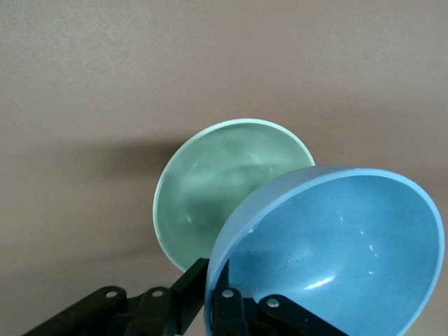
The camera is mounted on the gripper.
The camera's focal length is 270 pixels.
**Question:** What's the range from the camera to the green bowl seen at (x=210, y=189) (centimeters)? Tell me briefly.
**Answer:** Somewhere near 25.1 cm.

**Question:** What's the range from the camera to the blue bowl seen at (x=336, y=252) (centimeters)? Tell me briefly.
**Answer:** Somewhere near 17.8 cm.

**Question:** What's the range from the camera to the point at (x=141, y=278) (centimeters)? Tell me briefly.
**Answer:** Somewhere near 25.8 cm.

